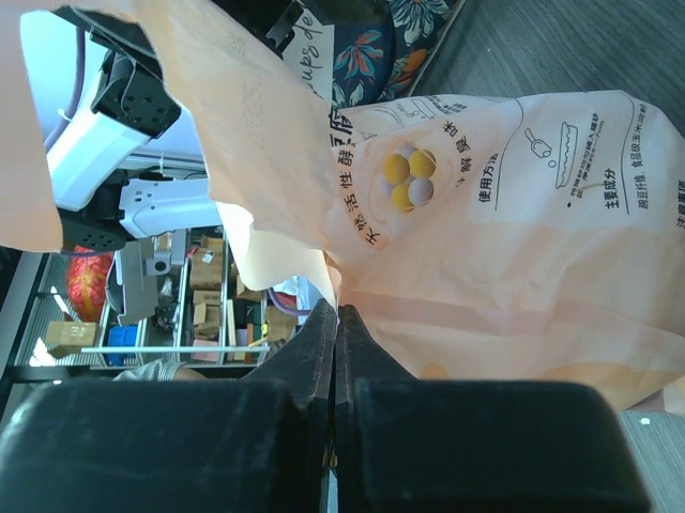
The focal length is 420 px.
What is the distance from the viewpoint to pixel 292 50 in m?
0.403

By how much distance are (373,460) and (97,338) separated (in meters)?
4.192

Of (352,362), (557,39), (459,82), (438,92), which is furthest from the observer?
(438,92)

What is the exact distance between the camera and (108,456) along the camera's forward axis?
0.030 metres

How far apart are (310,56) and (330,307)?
0.350m

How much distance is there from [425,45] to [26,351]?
4358mm

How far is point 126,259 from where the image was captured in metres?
0.752

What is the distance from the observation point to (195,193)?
0.541 m

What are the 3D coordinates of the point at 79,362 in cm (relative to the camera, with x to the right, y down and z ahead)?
(-228.5, 92.4, 358.7)

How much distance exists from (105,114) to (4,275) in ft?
13.907

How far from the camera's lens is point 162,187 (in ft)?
1.785

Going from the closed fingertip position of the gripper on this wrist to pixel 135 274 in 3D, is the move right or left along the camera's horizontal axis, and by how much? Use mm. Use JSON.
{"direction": "left", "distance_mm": 398}

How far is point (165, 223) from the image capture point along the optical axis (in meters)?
0.558

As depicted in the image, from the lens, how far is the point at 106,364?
11.871 ft

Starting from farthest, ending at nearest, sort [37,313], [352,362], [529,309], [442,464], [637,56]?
[37,313]
[637,56]
[529,309]
[352,362]
[442,464]

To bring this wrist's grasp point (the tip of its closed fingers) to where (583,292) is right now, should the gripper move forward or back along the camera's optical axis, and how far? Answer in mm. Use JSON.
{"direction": "forward", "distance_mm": 38}

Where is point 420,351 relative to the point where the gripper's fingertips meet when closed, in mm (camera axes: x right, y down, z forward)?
(32, 18, 10)

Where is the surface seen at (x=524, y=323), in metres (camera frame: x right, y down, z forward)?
(0.077, 0.029, 0.177)

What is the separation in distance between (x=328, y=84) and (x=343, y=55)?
0.105 feet

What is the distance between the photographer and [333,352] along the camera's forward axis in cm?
9.6

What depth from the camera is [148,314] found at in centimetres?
87.2

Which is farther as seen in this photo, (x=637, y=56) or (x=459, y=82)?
(x=459, y=82)

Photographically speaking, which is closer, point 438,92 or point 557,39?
point 557,39

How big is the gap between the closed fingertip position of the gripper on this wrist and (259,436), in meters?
0.114

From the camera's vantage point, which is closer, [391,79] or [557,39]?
[557,39]

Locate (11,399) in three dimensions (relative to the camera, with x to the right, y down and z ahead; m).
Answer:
(-2.745, 1.182, 3.422)

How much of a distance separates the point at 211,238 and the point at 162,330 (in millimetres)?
1004
